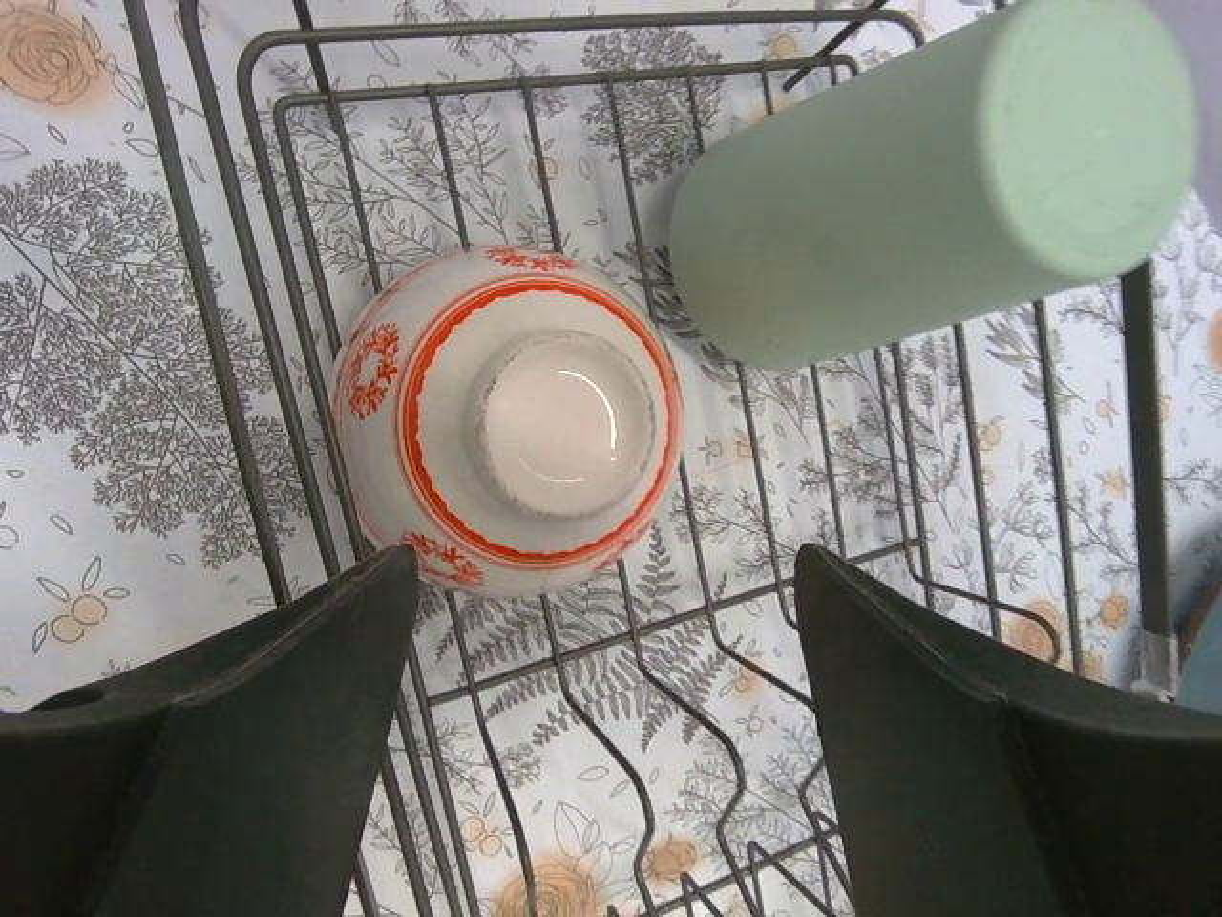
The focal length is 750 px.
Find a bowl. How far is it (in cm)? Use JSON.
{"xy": [506, 405], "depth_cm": 18.4}
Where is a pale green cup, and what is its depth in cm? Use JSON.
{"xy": [1003, 167], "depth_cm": 14.7}
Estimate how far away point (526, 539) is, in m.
0.20
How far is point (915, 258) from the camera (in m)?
0.17
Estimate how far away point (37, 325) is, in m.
0.22
